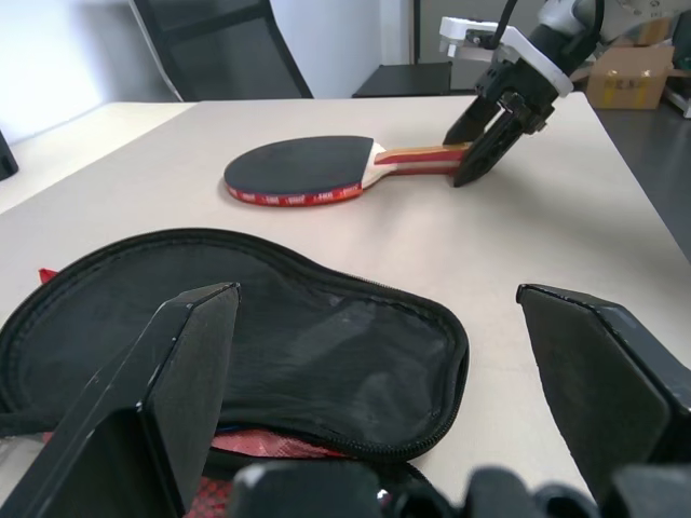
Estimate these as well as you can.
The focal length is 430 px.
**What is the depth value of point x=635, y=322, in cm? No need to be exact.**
about 7 centimetres

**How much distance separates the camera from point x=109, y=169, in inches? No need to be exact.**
about 21 inches

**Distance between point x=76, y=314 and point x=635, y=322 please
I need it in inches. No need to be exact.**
about 12 inches

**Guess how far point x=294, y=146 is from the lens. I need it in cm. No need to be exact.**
about 49 centimetres

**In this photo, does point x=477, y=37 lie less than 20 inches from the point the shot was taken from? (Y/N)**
Y

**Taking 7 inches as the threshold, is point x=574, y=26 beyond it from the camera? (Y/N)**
Y

